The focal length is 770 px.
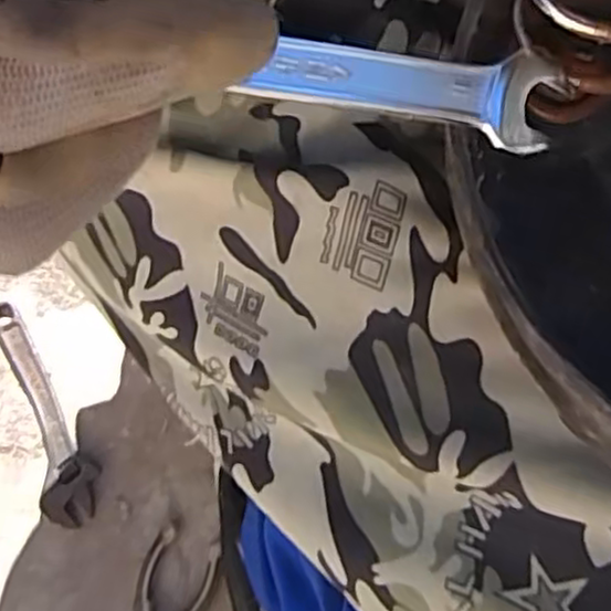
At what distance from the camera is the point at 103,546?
0.609 m

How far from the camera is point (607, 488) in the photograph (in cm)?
18.5

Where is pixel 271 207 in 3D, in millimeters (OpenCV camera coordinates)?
(-10, -28, 221)

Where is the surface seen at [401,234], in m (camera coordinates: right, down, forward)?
(0.027, -0.020, 0.214)

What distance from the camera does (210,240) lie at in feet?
0.755

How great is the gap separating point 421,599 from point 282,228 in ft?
0.360

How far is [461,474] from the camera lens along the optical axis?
0.650ft

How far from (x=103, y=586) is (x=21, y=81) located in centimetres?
55.4

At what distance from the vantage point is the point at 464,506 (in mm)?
212

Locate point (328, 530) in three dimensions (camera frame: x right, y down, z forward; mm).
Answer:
(7, 68, 233)

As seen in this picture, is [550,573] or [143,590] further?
[143,590]

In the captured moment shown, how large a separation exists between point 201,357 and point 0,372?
0.466m

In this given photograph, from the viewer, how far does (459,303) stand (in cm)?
21.1

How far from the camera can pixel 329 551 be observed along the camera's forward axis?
0.765ft

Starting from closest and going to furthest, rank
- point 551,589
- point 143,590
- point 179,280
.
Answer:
point 551,589 < point 179,280 < point 143,590

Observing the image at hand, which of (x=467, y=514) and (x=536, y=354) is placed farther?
(x=467, y=514)

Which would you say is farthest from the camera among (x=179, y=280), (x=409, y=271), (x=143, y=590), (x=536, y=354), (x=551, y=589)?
(x=143, y=590)

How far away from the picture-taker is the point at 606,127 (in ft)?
0.684

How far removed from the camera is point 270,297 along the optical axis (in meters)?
0.229

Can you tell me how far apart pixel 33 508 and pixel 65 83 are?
22.09 inches

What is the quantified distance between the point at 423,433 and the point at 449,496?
2.3cm

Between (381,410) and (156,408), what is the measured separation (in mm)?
451

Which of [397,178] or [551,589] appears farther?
[397,178]
